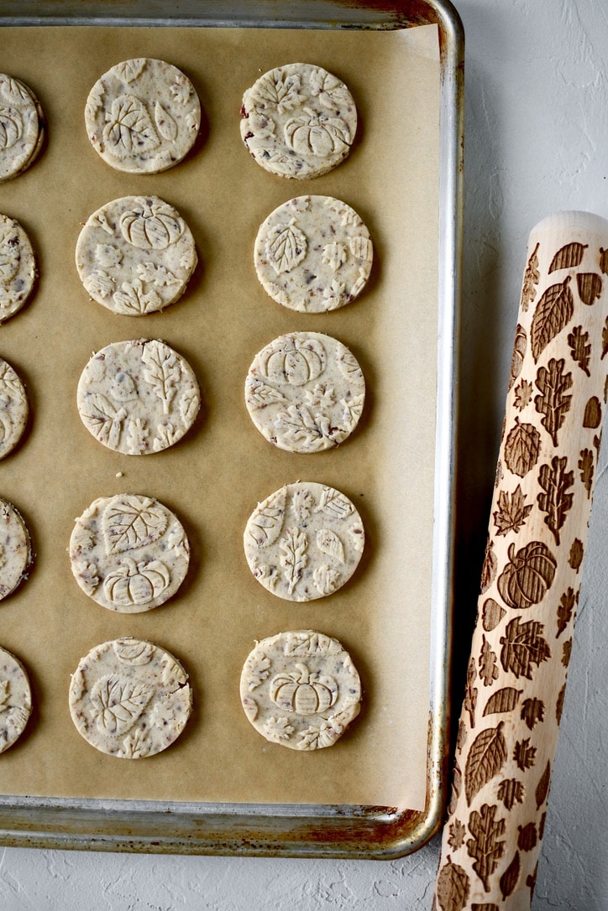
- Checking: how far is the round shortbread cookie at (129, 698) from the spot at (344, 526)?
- Somewhere around 13.7 centimeters.
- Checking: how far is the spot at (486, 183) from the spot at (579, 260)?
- Somewhere around 8.7 centimeters.
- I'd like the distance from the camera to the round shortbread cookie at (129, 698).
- 48.5 centimeters.
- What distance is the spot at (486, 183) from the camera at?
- Looks like 50.4 centimeters.
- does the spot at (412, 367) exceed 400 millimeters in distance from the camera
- Yes
